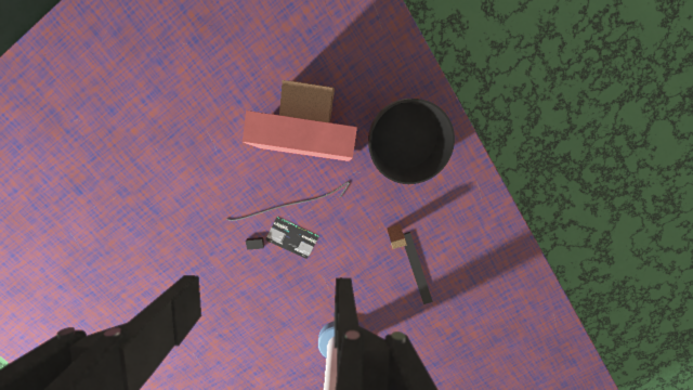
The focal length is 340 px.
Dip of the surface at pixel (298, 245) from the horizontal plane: 0°
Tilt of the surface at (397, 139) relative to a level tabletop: 0°
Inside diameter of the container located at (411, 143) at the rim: 12.2 centimeters
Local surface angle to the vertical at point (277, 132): 75°
